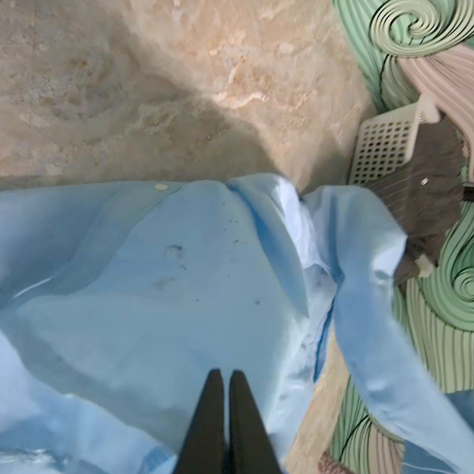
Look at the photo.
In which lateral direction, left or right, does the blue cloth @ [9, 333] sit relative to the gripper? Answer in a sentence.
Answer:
To reach the blue cloth @ [9, 333], the hand has to go left.
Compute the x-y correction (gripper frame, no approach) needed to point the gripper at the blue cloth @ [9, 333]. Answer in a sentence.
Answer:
To line the gripper up with the blue cloth @ [9, 333] in its own frame, it should move 13.2 cm to the left and 6.6 cm down.
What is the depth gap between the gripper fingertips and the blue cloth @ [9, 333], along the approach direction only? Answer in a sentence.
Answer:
The approach depth from the fingertips to the blue cloth @ [9, 333] is about 8.1 cm.
